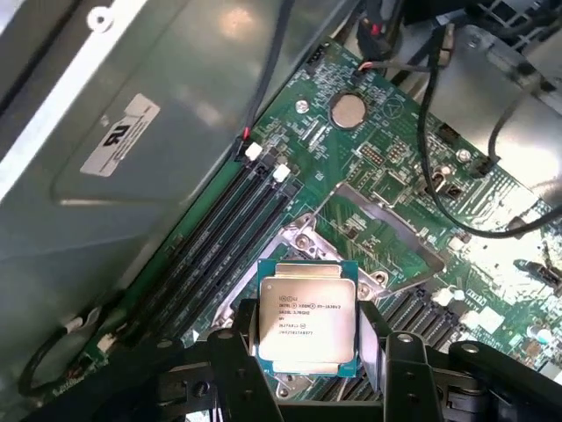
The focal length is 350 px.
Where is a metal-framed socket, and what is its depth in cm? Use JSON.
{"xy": [309, 240], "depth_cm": 20.7}
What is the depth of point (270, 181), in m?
0.207
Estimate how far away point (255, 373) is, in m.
0.085
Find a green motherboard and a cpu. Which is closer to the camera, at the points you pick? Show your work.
Green motherboard: pixel (386, 185), depth ≈ 21.0 cm
Cpu: pixel (307, 313), depth ≈ 14.1 cm
Depths: 14.1 < 21.0
Answer: cpu
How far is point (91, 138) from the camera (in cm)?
9.8
